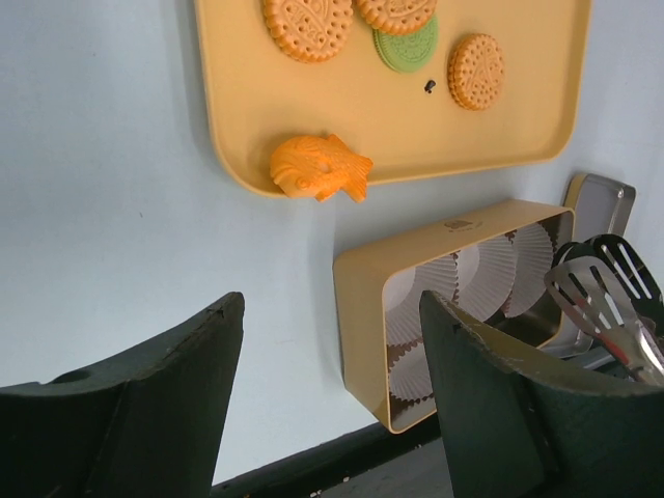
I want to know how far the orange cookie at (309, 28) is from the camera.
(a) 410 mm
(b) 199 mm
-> b
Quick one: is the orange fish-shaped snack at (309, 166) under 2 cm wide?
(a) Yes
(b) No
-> b
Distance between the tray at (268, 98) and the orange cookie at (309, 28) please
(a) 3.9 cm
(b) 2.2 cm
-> a
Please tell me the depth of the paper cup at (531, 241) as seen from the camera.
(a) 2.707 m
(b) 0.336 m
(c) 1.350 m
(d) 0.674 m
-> b
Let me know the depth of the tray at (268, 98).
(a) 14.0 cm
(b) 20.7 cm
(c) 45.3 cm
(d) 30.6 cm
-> b
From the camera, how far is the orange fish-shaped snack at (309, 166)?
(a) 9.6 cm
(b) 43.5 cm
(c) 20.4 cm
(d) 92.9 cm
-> c
